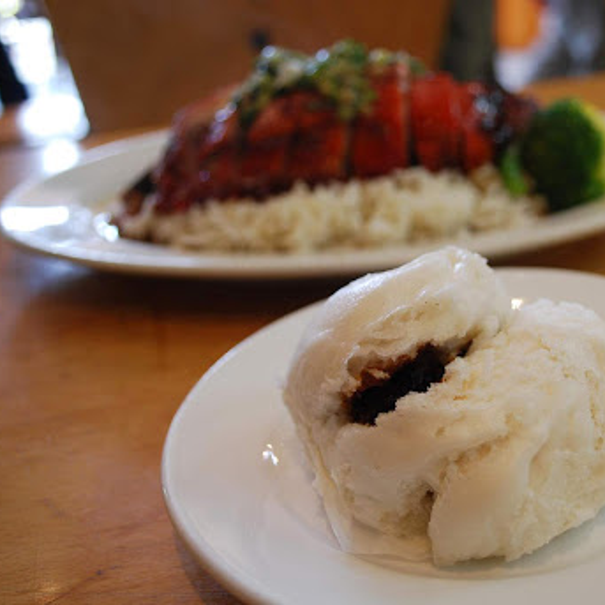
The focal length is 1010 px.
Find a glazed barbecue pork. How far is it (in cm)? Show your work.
Pixel: (328, 136)
Opposite edges: (124, 196), (533, 104)
Apparent size = √((533 − 124)² + (196 − 104)²) = 419 px
True size ≈ 17.4 cm
Depth = focal length × true size / apparent size = 1010 × 17.4 / 419 = 41.9 cm
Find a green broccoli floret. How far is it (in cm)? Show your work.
Pixel: (572, 154)
Opposite edges: (549, 106), (593, 198)
Apparent size = √((593 − 549)² + (198 − 106)²) = 102 px
True size ≈ 4.2 cm
Depth = focal length × true size / apparent size = 1010 × 4.2 / 102 = 41.6 cm
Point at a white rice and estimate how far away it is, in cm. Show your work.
Pixel: (344, 214)
Opposite edges: (122, 231), (538, 200)
Apparent size = √((538 − 122)² + (231 − 200)²) = 417 px
True size ≈ 16.7 cm
Depth = focal length × true size / apparent size = 1010 × 16.7 / 417 = 40.4 cm
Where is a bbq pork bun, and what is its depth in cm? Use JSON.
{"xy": [461, 413], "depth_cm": 24.4}
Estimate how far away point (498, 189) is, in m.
0.422
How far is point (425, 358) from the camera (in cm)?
25.5
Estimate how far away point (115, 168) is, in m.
0.480
